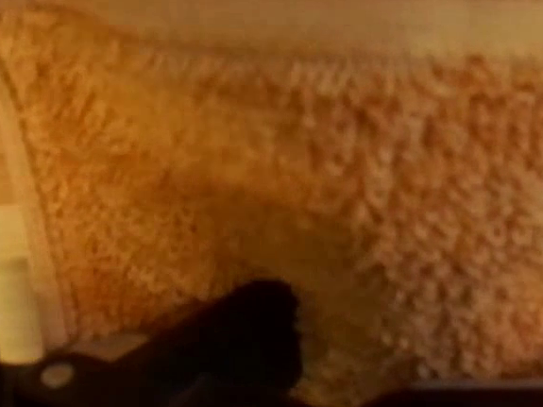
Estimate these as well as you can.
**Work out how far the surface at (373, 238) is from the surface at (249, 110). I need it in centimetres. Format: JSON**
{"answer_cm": 3}

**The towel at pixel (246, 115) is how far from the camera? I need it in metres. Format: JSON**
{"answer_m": 0.11}

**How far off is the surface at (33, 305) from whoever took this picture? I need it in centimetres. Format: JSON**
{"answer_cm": 13}

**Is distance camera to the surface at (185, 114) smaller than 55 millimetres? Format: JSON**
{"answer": false}

